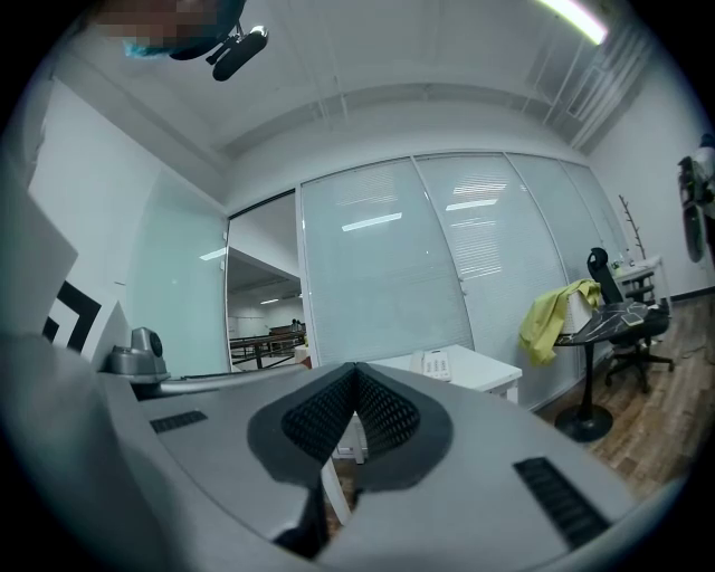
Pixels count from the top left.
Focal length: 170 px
the point at (469, 159) depth value: 1.234 metres
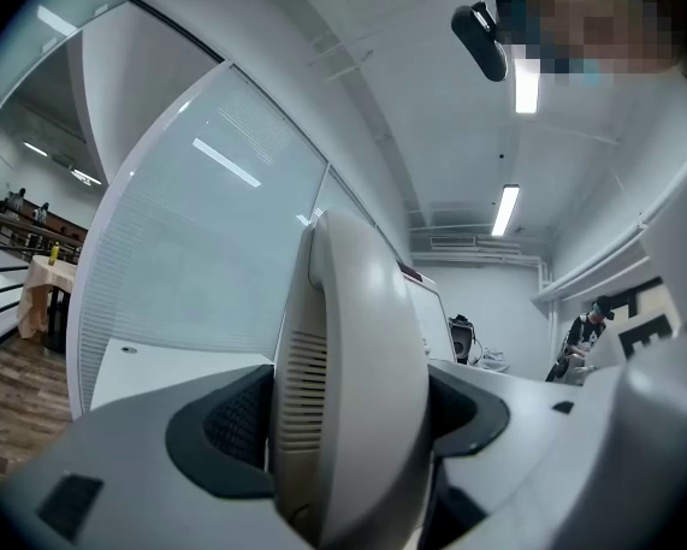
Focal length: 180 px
the point at (368, 163) depth value: 2.109 metres
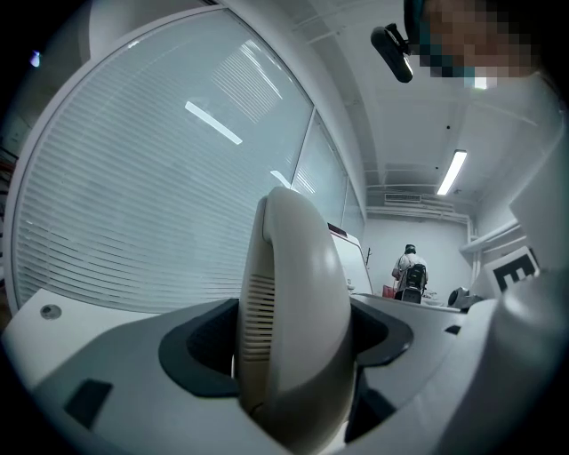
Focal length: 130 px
the point at (265, 293) depth value: 0.090 metres
